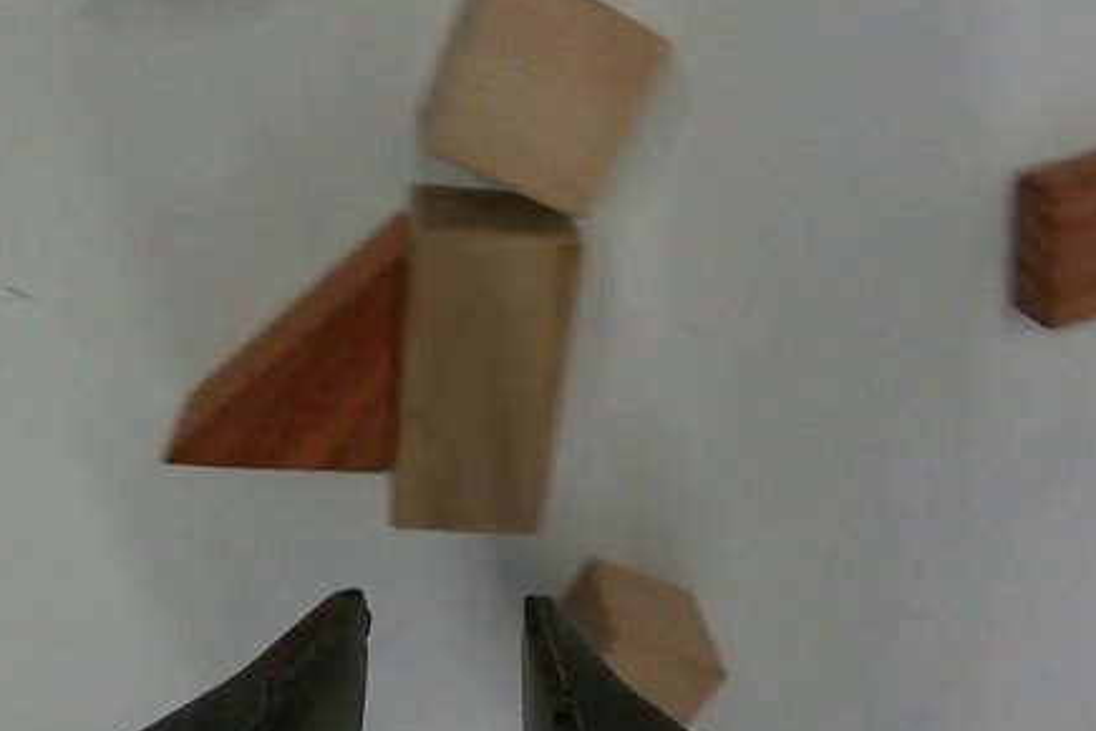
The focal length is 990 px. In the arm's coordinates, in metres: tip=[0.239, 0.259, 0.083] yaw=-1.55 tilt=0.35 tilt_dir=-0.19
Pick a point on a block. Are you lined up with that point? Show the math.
Block: at (548, 76)
Going straight down, the gripper lands at: (433, 477)
Error right in the picture ≈ 0.019 m
Error up in the picture ≈ 0.070 m
Picture right, in the arm's axes = (cos(yaw), sin(yaw)) = (cos(-1.55), sin(-1.55)) = (0.021, -1.000)
Picture up, in the arm's axes = (-sin(yaw), cos(yaw)) = (1.000, 0.021)
Move = error right · picture right + error up · picture up = 0.019 · (0.021, -1.000) + 0.070 · (1.000, 0.021) = (0.070, -0.018) m
New position = tip + move = (0.239, 0.259) + (0.070, -0.018) = (0.309, 0.241) m
Distance to move = √(0.070² + (-0.018)²) = 0.072 m
Lined up (within 0.02 m)? 0.072 ≥ 0.02, so no
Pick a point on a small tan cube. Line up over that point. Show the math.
Small tan cube: at (648, 626)
Going straight down, the gripper lands at: (433, 477)
Error right in the picture ≈ 0.046 m
Error up in the picture ≈ -0.047 m
Picture right, in the arm's axes = (cos(yaw), sin(yaw)) = (cos(-1.55), sin(-1.55)) = (0.021, -1.000)
Picture up, in the arm's axes = (-sin(yaw), cos(yaw)) = (1.000, 0.021)
Move = error right · picture right + error up · picture up = 0.046 · (0.021, -1.000) + (-0.047) · (1.000, 0.021) = (-0.046, -0.047) m
New position = tip + move = (0.239, 0.259) + (-0.046, -0.047) = (0.193, 0.212) m
Distance to move = √((-0.046)² + (-0.047)²) = 0.066 m
Already lined up (within 0.02 m)? 0.066 ≥ 0.02, so no
